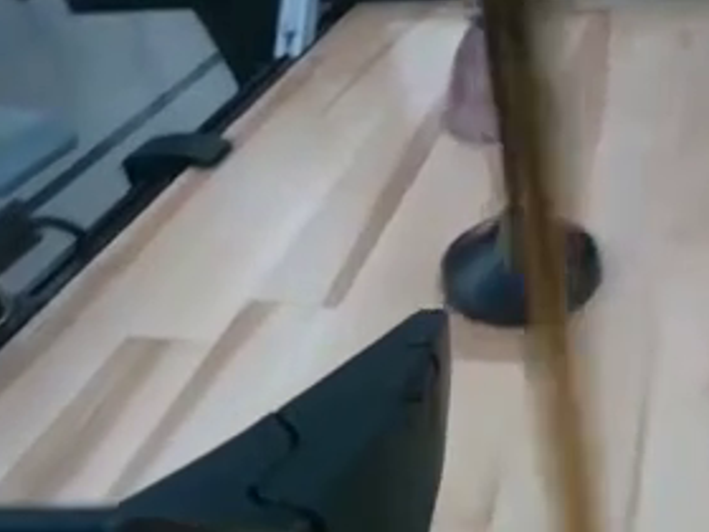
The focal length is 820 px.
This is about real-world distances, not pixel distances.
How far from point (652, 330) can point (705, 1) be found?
34.8 centimetres

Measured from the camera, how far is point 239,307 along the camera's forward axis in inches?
14.50

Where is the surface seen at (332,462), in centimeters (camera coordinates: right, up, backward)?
(-0.1, -1.6, -6.9)

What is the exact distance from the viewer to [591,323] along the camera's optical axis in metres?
0.30

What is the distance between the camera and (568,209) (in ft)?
1.21

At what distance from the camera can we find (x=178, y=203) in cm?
45.6

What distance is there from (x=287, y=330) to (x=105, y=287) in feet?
0.34

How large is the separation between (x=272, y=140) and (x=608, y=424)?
29.4 centimetres

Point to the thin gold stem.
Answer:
(530,229)

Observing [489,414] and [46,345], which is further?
[46,345]

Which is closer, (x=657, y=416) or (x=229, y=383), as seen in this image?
(x=657, y=416)

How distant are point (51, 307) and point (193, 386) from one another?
103 millimetres

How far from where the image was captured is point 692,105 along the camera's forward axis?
423 mm

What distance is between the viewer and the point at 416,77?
52.9 cm

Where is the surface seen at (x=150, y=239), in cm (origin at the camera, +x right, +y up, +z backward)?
(-9.7, 1.4, -43.2)

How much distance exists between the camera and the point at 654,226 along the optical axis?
34.3cm

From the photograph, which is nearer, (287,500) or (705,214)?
(287,500)

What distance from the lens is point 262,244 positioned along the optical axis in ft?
1.33
